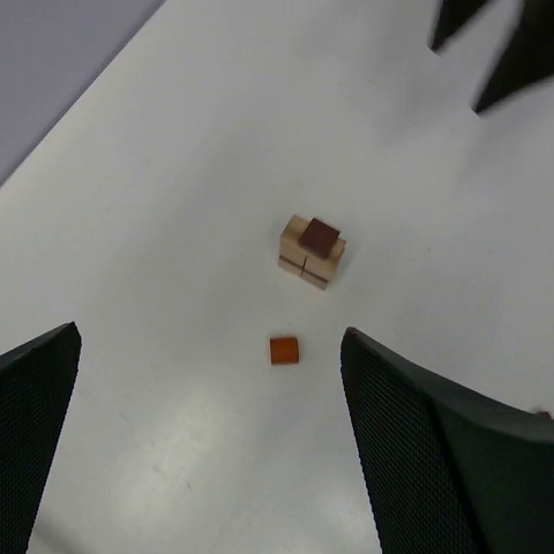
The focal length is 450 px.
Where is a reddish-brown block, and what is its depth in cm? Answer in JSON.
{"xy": [321, 238], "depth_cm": 43.1}
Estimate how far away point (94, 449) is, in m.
0.496
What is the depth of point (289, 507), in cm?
46.4
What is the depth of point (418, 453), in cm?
8.7
